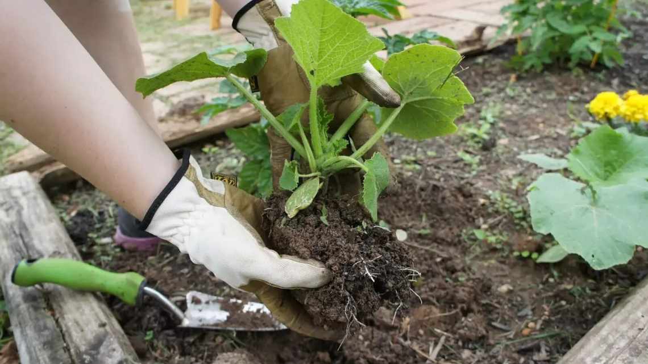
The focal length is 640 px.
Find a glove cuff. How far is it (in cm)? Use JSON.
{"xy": [167, 188], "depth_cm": 56.2}
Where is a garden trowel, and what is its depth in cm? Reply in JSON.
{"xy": [139, 289], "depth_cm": 69.3}
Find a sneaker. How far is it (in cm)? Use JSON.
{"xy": [133, 234], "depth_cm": 83.3}
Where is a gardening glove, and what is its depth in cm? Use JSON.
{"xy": [233, 243], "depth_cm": 56.1}
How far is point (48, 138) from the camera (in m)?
0.52
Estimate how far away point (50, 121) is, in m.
0.52
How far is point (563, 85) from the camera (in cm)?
120.6
